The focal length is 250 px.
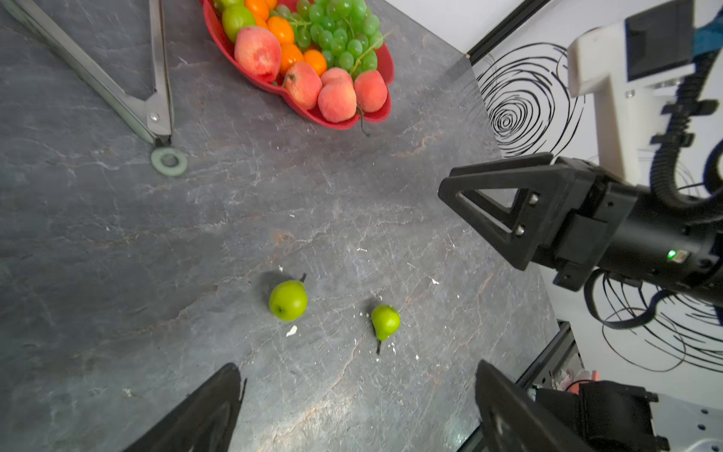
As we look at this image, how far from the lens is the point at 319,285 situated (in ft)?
0.85

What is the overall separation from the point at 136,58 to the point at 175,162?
91mm

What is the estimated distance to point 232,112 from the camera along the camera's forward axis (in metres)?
0.25

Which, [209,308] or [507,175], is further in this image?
[209,308]

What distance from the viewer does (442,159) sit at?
477mm

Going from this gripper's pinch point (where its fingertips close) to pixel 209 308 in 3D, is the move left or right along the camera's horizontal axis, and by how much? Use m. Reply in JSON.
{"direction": "left", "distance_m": 0.117}

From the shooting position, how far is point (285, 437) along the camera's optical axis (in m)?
0.21

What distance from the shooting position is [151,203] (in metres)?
0.20

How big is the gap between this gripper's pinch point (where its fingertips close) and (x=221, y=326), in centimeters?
15.3

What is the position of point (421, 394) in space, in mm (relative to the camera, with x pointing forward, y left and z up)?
(301, -74, -183)

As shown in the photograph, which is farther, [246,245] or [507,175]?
[246,245]

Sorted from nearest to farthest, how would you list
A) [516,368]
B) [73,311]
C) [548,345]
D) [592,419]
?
[73,311] < [592,419] < [516,368] < [548,345]

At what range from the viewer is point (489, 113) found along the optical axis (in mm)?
743

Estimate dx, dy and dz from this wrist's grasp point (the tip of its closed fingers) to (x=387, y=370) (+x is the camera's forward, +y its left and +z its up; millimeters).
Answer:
(188, -32, -95)

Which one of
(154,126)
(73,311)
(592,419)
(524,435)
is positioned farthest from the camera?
(592,419)

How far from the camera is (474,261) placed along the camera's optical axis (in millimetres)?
448

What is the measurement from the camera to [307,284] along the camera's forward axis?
0.826 ft

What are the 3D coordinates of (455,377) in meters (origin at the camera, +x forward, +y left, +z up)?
(0.343, -0.130, -0.187)

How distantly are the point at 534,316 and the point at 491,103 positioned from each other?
1.807 ft

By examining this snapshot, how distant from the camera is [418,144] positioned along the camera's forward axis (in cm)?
44.0

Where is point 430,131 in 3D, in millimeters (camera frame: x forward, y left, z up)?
(479, -135, 173)

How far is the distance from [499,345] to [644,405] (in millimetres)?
165

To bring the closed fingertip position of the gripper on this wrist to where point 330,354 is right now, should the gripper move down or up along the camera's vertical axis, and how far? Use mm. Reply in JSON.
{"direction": "down", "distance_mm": 63}

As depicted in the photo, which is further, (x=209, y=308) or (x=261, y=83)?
(x=261, y=83)

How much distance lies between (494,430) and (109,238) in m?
0.24

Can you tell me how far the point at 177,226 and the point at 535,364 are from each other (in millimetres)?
610

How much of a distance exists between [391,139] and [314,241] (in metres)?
0.21
